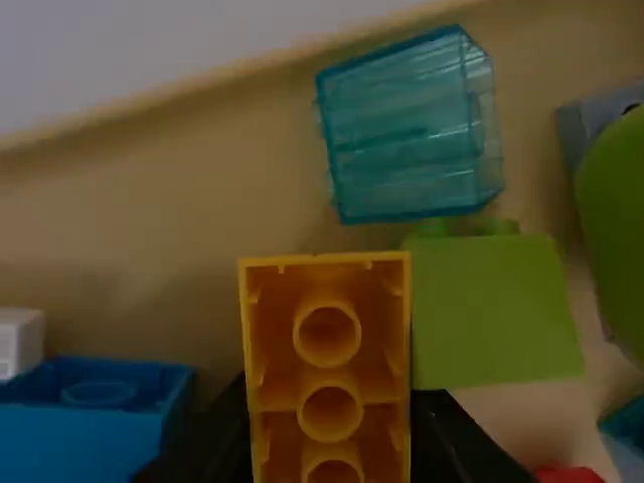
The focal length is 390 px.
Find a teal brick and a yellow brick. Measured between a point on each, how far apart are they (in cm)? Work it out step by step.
Teal brick: at (408, 132), depth ≈ 8.0 cm
Yellow brick: at (329, 367), depth ≈ 7.3 cm
Gap in the image plane ≈ 4.9 cm
Depth gap = 8.0 - 7.3 = 0.7 cm
Distance = sqrt(gap in the image plane^2 + depth gap^2) = sqrt(4.9^2 + 0.7^2) = 4.9 cm
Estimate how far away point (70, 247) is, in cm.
8.9
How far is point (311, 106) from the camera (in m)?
0.092
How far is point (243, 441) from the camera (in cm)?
7.3
